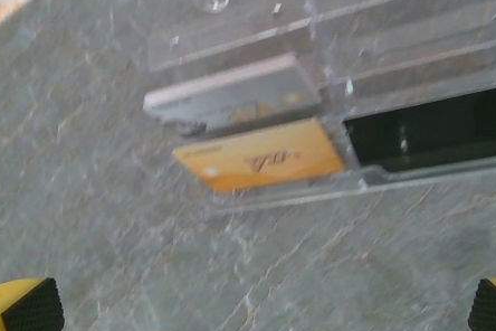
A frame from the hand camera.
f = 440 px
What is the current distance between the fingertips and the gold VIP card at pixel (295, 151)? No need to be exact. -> That's about 15cm.
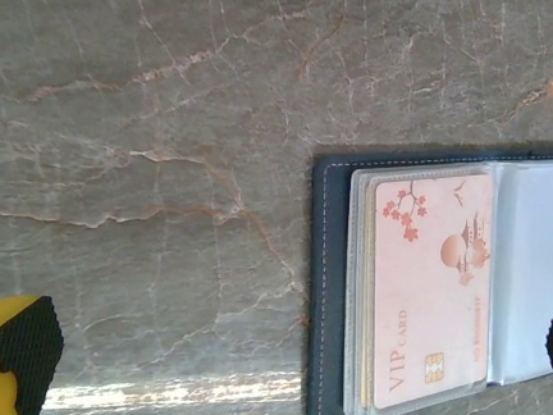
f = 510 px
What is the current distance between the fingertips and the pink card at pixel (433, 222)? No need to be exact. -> That's about 11cm.
